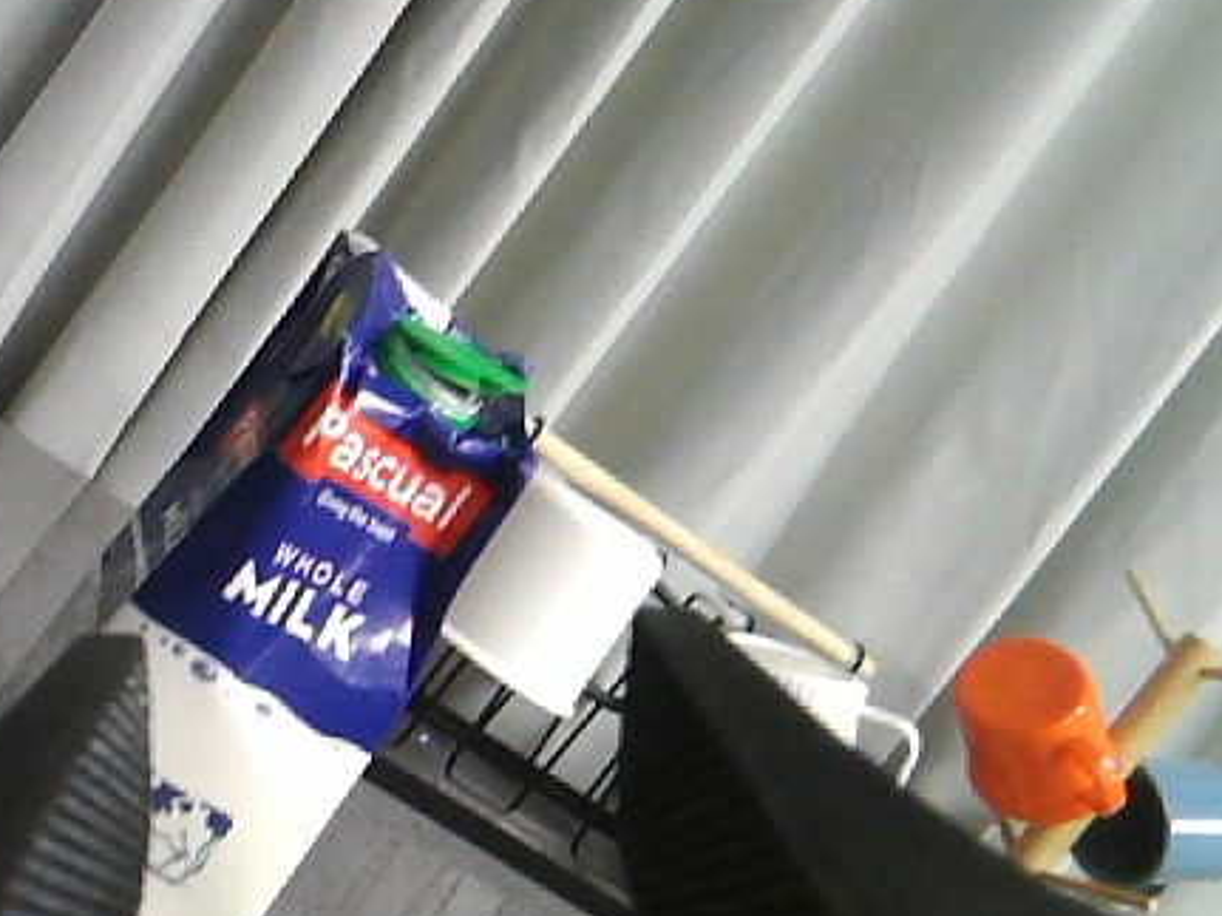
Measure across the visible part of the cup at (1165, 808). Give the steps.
Actual size ≈ 6.3 cm
Edge pixels: (1165, 761), (1165, 883)
Apparent size = 883 - 761 = 122 px
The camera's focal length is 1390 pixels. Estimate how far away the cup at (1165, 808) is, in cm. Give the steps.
Distance = focal length · actual size / apparent size = 1390 · 6.3 / 122 = 71.8 cm
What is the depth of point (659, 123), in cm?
79.3
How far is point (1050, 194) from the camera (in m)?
0.822
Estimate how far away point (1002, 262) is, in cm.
82.7
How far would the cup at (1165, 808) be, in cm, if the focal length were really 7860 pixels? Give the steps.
Distance = focal length · actual size / apparent size = 7860 · 6.3 / 122 = 405.9 cm
